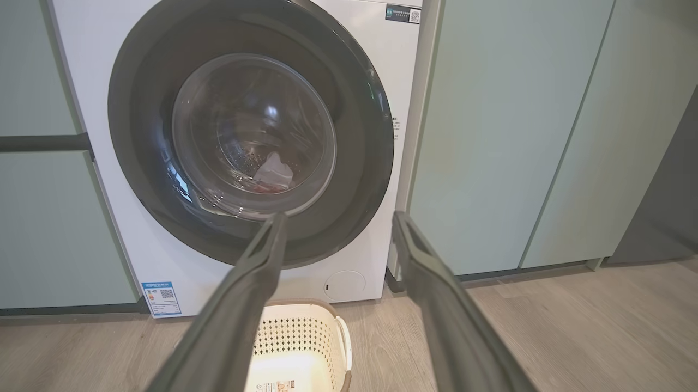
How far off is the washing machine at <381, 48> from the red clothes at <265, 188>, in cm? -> ~35.9cm.
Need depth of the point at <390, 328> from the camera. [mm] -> ~703mm.
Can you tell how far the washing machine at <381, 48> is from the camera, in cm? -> ~48.2cm.
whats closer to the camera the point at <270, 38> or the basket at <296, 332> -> The point at <270, 38>.
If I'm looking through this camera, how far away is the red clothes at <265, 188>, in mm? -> ~571mm.
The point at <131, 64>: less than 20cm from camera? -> No.
